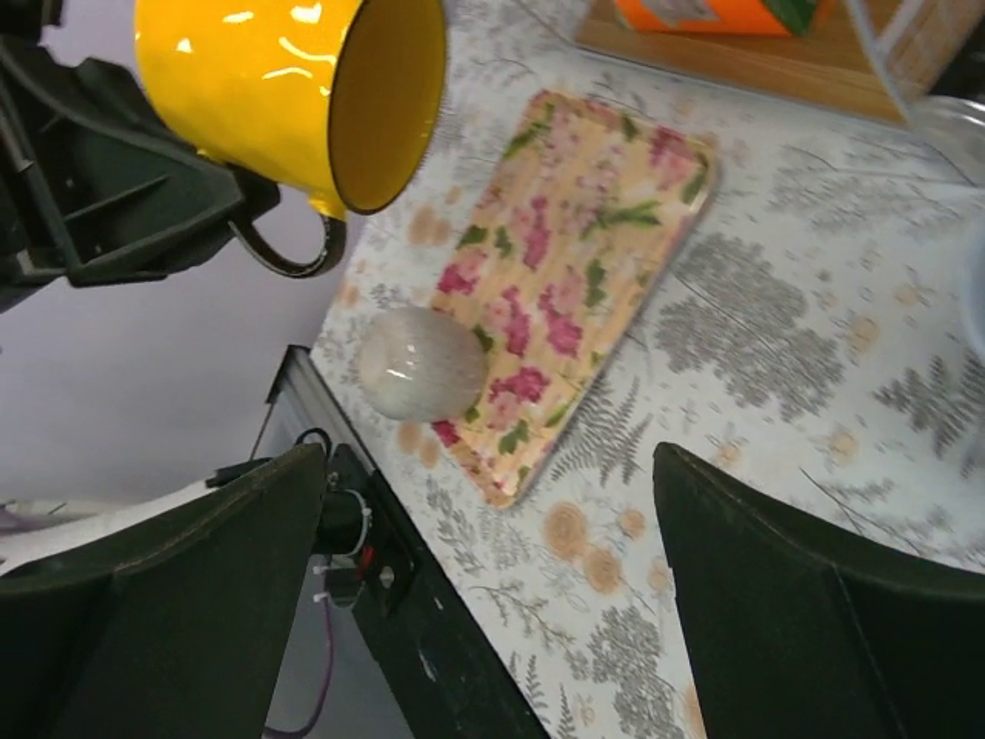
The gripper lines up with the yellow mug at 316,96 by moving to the left.
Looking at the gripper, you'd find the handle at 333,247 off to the left in this shot.
